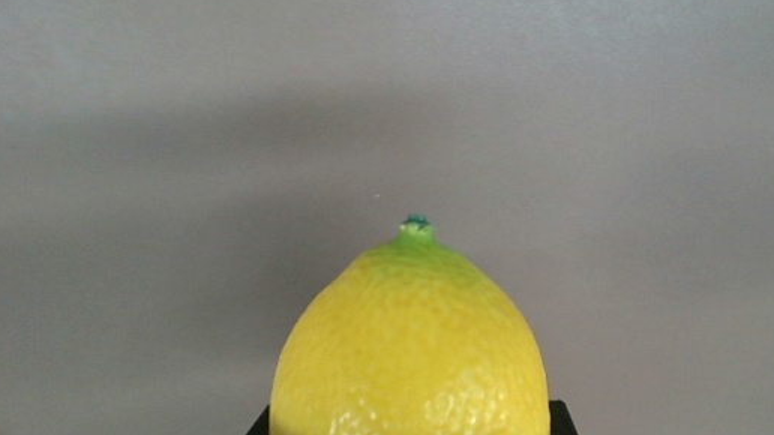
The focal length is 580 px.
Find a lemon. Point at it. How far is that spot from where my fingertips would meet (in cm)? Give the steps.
Where the fingertips would meet: pixel (417, 422), depth: about 16.4 cm
Lemon: pixel (410, 422), depth: about 11.8 cm
Forward = object depth - fingertip depth = 11.8 - 16.4 = -4.6 cm
Right of the fingertips: about 0.2 cm
Down from the fingertips: about -1.7 cm
Total distance = sqrt(forward^2 + right^2 + down^2) = sqrt((-4.6)^2 + 0.2^2 + (-1.7)^2) = 4.9 cm
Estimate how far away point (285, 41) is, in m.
0.281
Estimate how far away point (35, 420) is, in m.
0.344
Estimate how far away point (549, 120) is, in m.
0.295
